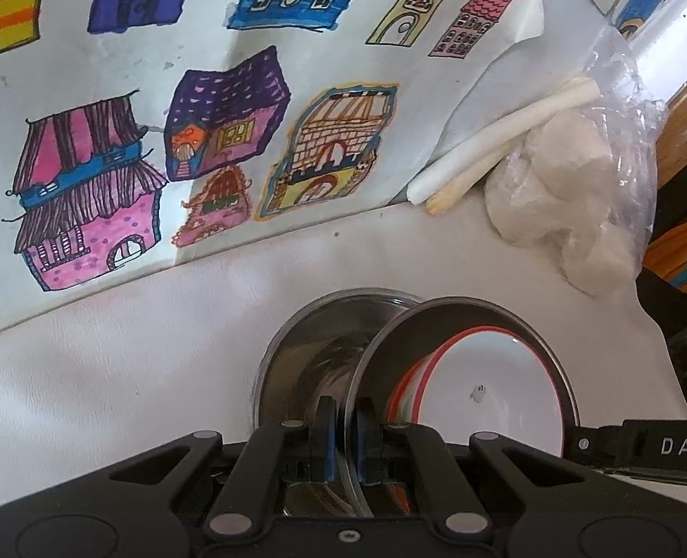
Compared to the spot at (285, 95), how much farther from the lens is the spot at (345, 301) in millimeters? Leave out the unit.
50
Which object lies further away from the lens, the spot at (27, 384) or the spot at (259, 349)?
spot at (259, 349)
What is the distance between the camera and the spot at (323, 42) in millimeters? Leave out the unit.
159
